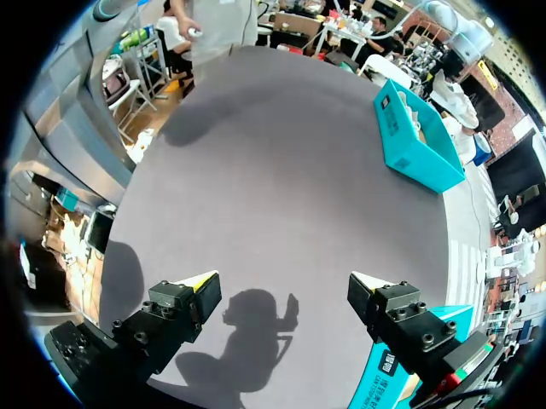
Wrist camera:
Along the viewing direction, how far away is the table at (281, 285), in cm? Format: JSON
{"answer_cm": 30.9}

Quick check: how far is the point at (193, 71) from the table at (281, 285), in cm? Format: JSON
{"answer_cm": 106.3}

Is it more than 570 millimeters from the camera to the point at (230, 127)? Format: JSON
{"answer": false}

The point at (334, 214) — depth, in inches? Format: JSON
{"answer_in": 14.9}

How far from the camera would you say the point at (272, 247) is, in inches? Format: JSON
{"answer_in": 13.0}

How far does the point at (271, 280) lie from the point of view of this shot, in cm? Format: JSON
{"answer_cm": 30.9}

